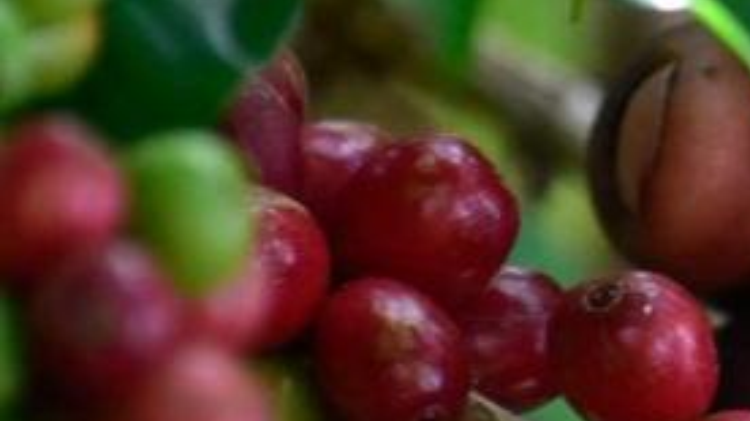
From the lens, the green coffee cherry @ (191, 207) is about three hundred fifteen millimetres away.
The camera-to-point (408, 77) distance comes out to six hundred ten millimetres.
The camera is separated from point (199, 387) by three hundred eight millimetres.
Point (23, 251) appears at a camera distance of three hundred fourteen millimetres.
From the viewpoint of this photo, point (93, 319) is three hundred eleven millimetres away.
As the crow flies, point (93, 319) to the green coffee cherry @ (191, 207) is ten millimetres.
